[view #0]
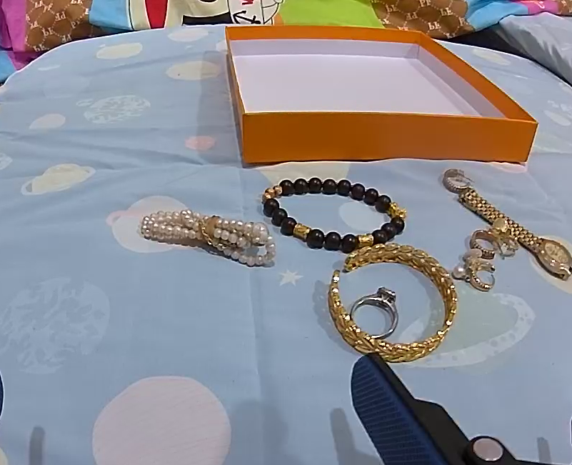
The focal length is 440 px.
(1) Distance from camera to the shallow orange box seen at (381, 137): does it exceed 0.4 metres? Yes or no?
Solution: no
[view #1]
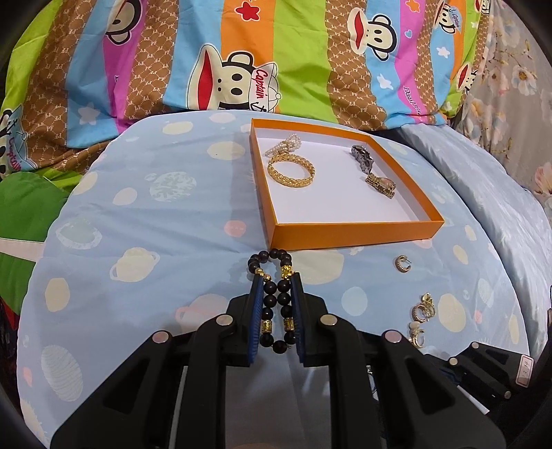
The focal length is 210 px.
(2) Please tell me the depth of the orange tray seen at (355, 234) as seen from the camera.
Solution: 0.169 metres from the camera.
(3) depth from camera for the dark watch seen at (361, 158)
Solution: The camera is 0.295 metres from the dark watch seen at (361, 158).
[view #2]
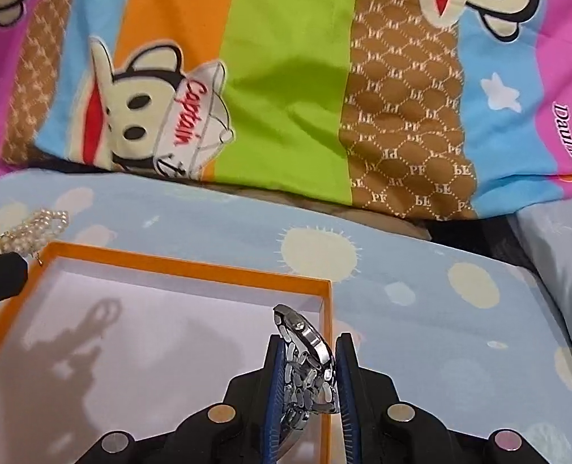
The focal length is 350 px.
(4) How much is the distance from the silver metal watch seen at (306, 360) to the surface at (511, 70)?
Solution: About 0.470 metres.
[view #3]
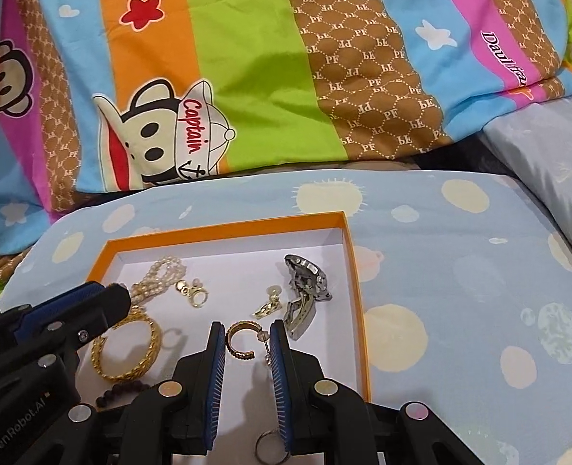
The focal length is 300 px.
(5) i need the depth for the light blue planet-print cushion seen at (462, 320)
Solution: 0.162 metres, roughly.
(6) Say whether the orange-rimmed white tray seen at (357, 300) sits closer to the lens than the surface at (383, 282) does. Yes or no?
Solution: yes
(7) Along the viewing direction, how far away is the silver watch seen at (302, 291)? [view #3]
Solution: It's 0.190 metres away.
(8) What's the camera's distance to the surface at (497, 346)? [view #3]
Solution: Roughly 0.142 metres.
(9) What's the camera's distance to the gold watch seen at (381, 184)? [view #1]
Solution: Close to 0.252 metres.
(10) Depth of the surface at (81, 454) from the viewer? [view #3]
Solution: Around 0.042 metres.
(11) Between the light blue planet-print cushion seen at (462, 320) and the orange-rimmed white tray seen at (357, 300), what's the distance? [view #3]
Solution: roughly 0.077 metres
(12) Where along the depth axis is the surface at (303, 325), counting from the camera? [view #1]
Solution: Approximately 0.077 metres.
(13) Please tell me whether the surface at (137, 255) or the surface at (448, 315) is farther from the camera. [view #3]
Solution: Looks like the surface at (137, 255).
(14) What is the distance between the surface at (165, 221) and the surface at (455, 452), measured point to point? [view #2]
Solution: Straight line: 0.276 metres.
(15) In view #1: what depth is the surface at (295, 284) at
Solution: Around 0.107 metres.
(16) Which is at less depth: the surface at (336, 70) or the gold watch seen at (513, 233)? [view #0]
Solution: The gold watch seen at (513, 233) is nearer.
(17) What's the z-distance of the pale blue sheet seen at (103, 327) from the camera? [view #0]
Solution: Its depth is about 0.163 metres.
